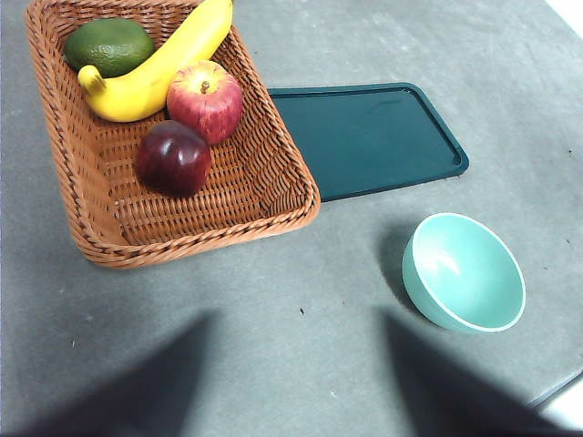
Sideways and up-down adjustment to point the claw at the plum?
10.1 cm left / 0.0 cm up
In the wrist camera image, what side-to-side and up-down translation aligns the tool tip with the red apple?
8.3 cm left / 4.0 cm up
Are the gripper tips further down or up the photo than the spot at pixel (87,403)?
up
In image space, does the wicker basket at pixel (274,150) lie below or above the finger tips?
above
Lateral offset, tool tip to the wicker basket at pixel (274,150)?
2.4 cm left
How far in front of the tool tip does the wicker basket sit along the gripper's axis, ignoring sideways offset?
28.9 cm
